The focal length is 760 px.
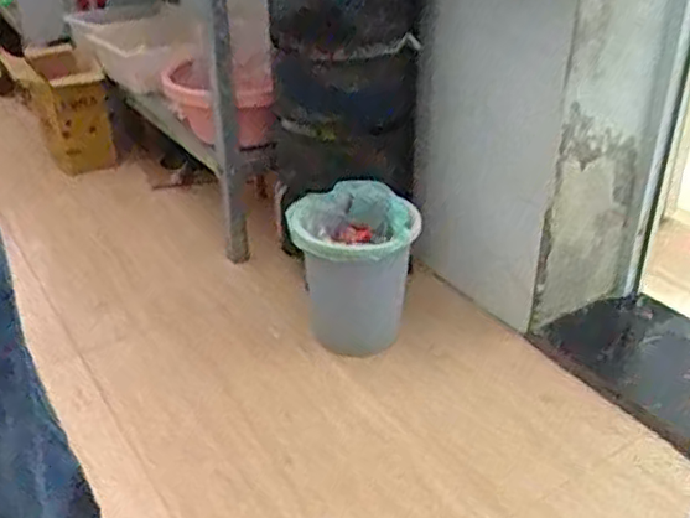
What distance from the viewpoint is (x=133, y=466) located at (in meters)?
1.232

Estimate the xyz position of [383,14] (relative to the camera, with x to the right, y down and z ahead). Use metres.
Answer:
(0.064, -0.406, 1.256)

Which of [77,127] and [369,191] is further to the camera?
[77,127]

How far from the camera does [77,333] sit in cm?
156.5

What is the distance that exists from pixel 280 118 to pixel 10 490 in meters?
1.053

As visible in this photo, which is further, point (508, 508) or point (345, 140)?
point (345, 140)

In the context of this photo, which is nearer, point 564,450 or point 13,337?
point 13,337

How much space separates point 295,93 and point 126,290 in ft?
2.057

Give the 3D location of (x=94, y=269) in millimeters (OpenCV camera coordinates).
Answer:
(-567, 24, 1721)

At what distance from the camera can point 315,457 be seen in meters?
1.236

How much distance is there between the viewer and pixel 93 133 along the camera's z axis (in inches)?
82.36

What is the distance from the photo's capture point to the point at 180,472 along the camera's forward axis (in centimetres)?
123.4

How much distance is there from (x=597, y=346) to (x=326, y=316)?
1.786 feet

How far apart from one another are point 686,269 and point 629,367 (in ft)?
1.192

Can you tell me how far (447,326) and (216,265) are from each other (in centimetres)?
58.4

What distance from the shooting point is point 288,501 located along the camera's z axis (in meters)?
1.173

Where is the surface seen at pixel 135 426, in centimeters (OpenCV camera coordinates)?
(-36.2, 29.1, 131.5)

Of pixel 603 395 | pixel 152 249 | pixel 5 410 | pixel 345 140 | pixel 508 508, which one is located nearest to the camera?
pixel 5 410

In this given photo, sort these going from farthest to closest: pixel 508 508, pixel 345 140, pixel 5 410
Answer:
pixel 345 140 > pixel 508 508 > pixel 5 410

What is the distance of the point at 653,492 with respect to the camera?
1144mm

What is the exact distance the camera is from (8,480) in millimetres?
520

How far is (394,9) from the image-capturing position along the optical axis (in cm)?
123.9

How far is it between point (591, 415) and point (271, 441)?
21.30 inches
